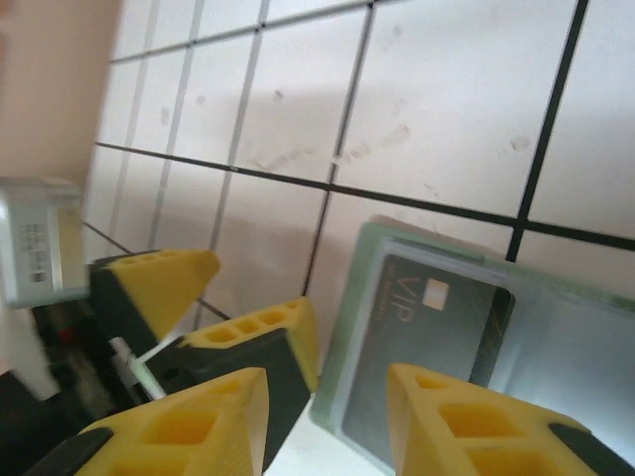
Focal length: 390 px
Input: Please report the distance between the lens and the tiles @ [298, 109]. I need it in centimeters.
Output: 24 cm
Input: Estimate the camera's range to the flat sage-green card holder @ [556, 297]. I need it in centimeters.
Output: 14 cm
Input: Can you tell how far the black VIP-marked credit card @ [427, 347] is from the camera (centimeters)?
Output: 16 cm
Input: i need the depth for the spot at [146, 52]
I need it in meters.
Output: 0.41 m
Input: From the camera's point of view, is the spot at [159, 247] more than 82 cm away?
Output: No
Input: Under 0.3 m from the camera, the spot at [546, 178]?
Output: Yes
